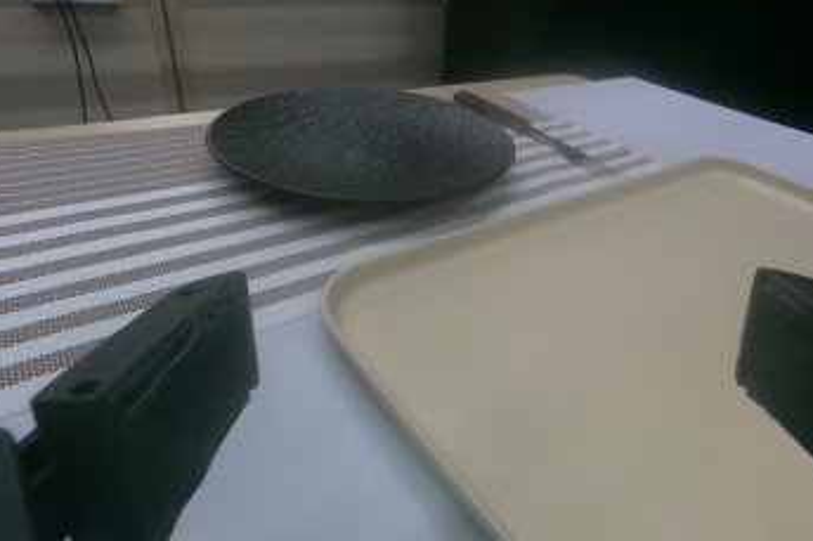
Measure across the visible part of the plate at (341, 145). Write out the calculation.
Physical size: about 20.4 cm
Opposite edges: (209, 135), (513, 153)
Size in pixels = sqrt((513 - 209)^2 + (153 - 135)^2) = 305 px
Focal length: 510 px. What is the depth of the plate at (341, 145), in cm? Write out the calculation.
Distance from the camera = focal length * physical size / size in pixels = 510 * 20.4 / 305 = 34.1 cm
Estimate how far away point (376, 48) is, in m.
1.677
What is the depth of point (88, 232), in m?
0.265
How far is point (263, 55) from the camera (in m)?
1.470
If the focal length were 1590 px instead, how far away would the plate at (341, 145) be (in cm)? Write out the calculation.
Distance from the camera = focal length * physical size / size in pixels = 1590 * 20.4 / 305 = 106.3 cm
